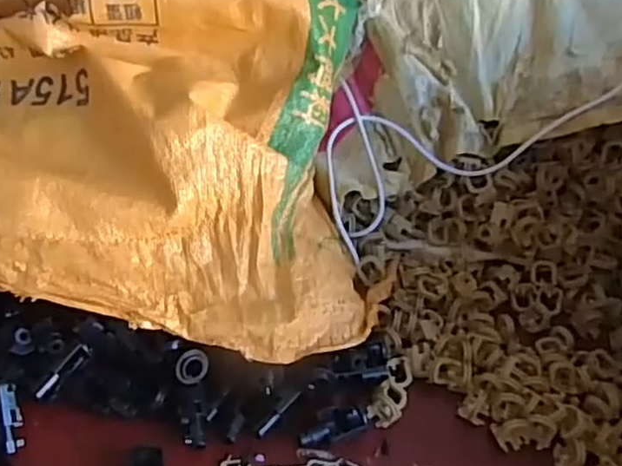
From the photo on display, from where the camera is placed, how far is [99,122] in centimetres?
53.6

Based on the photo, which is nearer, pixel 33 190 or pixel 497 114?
pixel 33 190

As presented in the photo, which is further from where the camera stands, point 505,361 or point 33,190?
point 505,361

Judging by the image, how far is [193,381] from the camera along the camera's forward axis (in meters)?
0.503

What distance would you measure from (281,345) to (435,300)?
0.169m

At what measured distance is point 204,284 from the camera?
509 millimetres

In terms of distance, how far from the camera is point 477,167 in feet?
2.038

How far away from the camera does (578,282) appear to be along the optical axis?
63.6 centimetres

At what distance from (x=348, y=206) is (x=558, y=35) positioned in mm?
216

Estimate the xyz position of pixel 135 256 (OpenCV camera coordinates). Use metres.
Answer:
(-0.134, 0.018, 0.502)

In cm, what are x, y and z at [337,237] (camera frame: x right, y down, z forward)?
(2.0, 0.4, 57.4)

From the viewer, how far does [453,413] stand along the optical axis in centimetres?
54.9

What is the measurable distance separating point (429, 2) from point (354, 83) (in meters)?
0.089

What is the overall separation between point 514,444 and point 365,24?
374 mm

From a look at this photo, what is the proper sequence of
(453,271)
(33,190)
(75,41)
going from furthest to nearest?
(453,271) > (75,41) > (33,190)

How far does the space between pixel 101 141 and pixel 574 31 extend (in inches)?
15.43

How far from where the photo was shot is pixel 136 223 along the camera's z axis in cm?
49.7

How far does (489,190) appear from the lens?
630 mm

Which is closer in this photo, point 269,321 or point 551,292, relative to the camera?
point 269,321

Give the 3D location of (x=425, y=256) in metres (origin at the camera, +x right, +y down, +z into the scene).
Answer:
(0.101, 0.022, 0.634)

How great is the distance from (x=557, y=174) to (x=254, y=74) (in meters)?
0.288

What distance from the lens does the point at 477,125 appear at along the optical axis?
611 mm

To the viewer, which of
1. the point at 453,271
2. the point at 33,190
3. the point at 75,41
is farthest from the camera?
the point at 453,271
